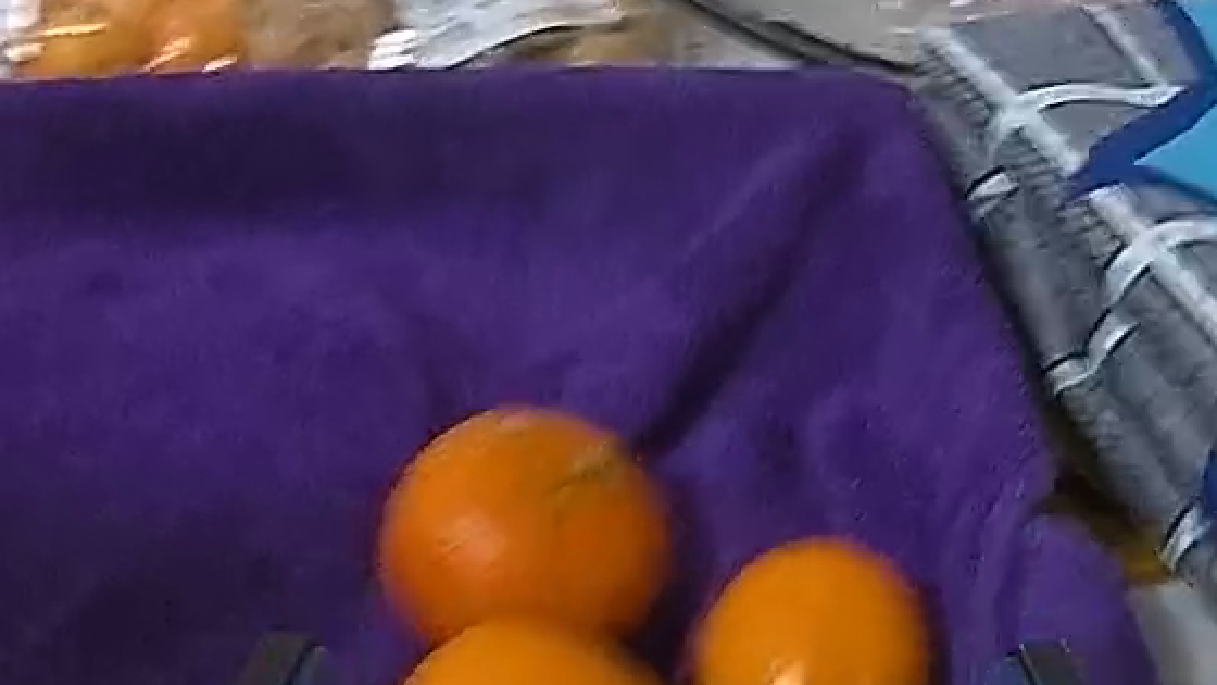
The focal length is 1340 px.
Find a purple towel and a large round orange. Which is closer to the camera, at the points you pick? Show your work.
Purple towel: pixel (40, 399), depth: about 24.8 cm
Large round orange: pixel (522, 516), depth: about 18.8 cm
Depths: 18.8 < 24.8
Answer: large round orange
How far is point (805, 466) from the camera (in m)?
0.231
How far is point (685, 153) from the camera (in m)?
0.275
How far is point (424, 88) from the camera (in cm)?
28.1
